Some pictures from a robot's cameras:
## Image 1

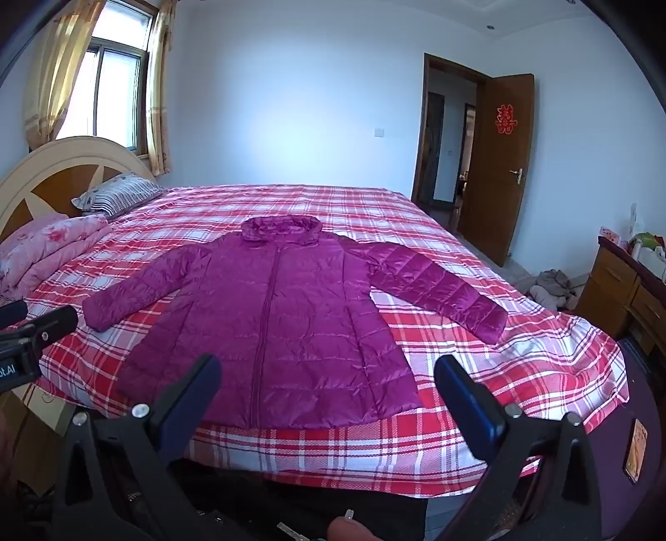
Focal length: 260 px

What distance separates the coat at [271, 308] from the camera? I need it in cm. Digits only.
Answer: 44.6
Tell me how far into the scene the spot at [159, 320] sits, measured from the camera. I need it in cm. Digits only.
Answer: 40.1
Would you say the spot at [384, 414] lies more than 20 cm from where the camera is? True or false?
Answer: true
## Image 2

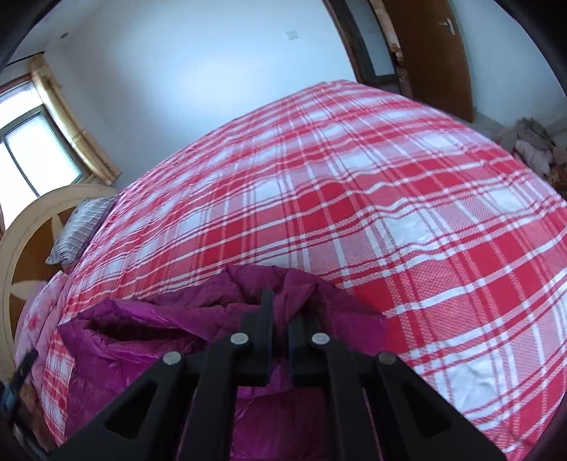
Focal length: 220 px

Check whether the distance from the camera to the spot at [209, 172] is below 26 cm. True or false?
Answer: false
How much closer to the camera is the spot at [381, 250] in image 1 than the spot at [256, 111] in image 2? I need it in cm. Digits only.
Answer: 37.9
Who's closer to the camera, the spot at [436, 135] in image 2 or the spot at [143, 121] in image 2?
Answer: spot at [436, 135] in image 2
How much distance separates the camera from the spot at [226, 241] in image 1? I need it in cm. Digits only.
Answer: 66.6
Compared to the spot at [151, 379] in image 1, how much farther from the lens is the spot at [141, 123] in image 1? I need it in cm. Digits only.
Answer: 108.5
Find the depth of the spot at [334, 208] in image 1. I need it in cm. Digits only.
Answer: 107.5
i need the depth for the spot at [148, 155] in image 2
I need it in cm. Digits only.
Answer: 198.0
